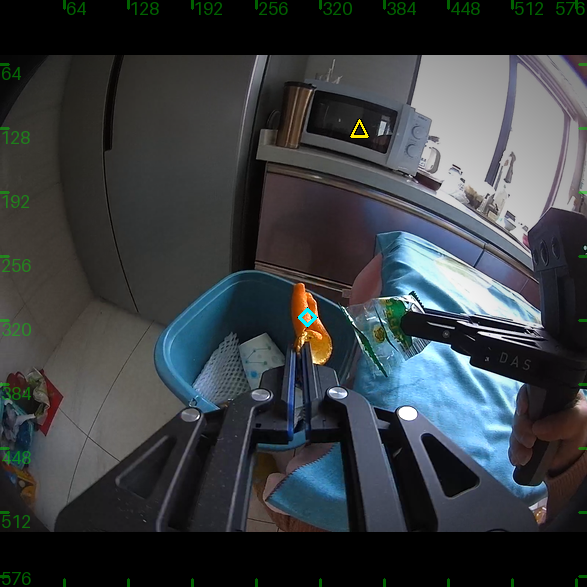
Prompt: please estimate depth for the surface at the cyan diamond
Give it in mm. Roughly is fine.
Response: 164mm

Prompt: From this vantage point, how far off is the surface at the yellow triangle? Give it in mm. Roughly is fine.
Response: 570mm

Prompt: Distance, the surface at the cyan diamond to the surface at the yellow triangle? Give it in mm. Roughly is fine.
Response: 713mm

